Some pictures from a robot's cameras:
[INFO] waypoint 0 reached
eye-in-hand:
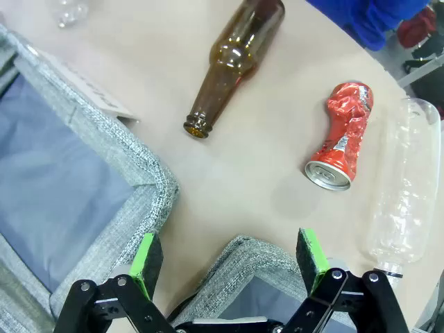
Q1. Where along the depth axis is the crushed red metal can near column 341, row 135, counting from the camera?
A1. 24.2 cm

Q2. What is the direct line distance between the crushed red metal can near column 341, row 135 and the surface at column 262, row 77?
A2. 11.5 cm

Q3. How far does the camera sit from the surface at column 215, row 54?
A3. 25.7 cm

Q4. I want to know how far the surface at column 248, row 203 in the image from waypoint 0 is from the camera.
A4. 26.1 cm

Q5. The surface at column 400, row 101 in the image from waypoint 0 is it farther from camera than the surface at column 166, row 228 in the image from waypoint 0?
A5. yes

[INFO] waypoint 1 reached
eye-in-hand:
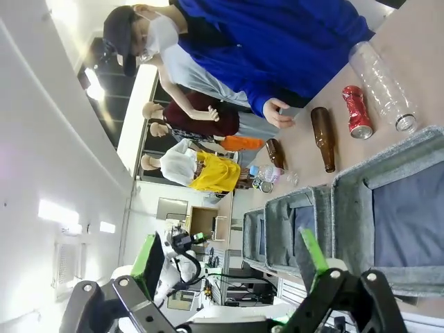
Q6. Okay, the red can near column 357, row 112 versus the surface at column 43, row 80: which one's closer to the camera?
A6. the red can near column 357, row 112

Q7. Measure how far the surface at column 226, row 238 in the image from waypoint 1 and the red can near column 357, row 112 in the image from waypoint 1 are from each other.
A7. 211.6 cm

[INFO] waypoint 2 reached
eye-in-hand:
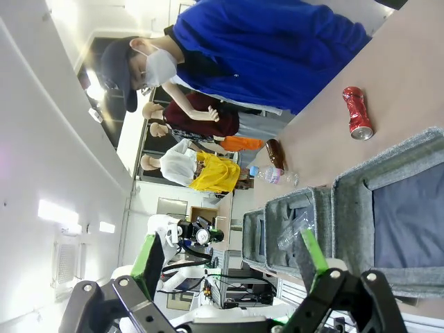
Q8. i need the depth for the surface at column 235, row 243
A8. 264.4 cm

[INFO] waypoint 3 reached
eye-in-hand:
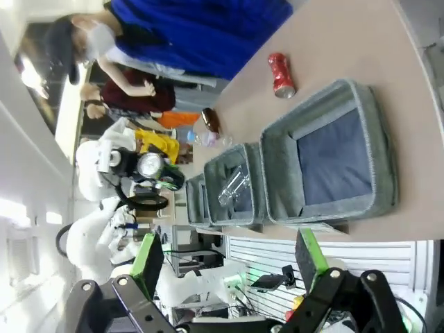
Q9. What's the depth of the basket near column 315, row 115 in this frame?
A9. 50.5 cm

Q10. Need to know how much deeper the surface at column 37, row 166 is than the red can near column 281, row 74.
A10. 235.2 cm

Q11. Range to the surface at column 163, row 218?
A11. 262.7 cm

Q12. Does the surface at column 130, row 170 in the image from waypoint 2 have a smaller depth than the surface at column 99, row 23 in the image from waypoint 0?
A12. no

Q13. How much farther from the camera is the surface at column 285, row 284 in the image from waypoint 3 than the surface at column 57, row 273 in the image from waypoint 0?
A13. 58.4 cm

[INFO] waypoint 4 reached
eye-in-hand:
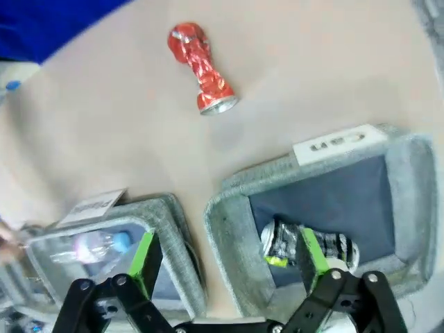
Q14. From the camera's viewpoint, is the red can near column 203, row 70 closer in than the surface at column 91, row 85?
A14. yes

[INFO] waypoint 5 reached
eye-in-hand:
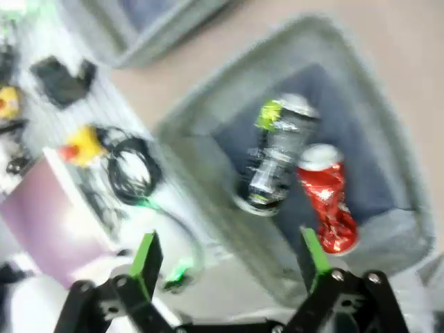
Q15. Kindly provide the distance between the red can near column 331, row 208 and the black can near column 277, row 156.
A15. 8.7 cm

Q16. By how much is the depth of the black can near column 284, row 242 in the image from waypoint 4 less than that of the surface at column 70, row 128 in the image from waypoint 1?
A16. 220.6 cm

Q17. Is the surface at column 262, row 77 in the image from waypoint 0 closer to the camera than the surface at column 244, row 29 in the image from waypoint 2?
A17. yes

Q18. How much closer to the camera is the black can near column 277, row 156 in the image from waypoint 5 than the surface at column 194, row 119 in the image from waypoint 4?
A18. 9.6 cm

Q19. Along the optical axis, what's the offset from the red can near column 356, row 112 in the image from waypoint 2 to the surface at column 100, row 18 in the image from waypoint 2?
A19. 367.8 cm

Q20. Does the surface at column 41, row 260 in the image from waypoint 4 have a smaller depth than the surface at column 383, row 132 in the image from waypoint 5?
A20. no

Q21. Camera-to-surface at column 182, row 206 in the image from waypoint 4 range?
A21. 38.3 cm

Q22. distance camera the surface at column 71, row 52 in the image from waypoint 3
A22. 65.3 cm

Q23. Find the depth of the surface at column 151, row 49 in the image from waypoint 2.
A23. 69.3 cm

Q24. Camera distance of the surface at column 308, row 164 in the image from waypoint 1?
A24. 78.1 cm

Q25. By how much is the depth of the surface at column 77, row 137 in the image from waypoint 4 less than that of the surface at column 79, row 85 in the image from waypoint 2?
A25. 205.7 cm

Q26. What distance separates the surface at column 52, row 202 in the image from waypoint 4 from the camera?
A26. 45.7 cm

